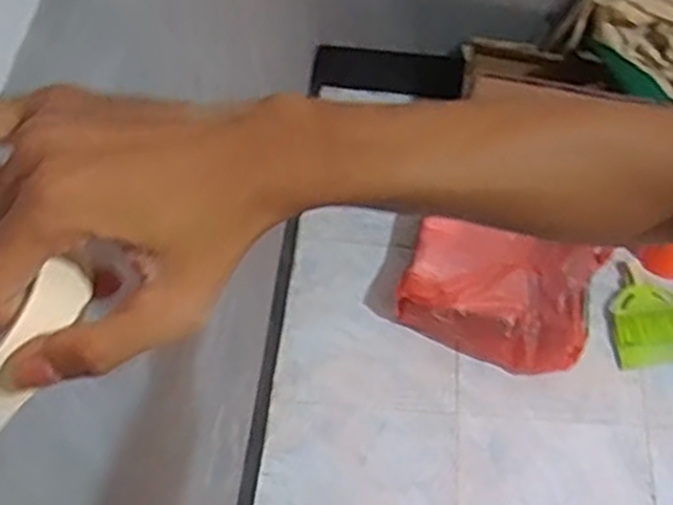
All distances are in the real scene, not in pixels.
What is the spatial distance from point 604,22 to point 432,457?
90.5 centimetres

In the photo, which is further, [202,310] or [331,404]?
[331,404]

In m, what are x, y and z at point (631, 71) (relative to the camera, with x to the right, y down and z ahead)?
(0.574, -0.348, 1.507)

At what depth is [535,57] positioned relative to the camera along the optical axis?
5.373ft

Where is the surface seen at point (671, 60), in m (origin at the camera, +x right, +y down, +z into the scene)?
(0.638, -0.363, 1.472)

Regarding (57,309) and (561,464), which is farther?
(561,464)

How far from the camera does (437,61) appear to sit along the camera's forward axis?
1726 millimetres

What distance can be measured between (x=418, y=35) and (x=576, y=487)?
100.0 cm

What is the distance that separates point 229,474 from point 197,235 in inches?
37.71

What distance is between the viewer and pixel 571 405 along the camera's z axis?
4.890 feet

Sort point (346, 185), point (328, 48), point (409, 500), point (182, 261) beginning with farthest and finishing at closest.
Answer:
point (328, 48) > point (409, 500) > point (346, 185) > point (182, 261)

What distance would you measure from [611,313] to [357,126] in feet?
4.247

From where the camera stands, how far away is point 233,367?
1185 mm

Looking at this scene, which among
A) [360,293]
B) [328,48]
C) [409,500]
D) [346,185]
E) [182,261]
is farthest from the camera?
[328,48]

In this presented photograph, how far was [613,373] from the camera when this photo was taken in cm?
150.0

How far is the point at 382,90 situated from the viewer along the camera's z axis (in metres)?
1.882

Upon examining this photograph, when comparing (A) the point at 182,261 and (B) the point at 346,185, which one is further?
(B) the point at 346,185

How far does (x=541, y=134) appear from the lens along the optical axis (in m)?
0.364

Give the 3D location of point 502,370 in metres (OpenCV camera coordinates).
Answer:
(0.335, 0.238, 1.532)

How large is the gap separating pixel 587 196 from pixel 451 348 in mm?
1214

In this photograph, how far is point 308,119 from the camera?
0.338 meters

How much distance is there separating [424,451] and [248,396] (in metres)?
0.394

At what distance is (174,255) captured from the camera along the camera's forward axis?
298 millimetres
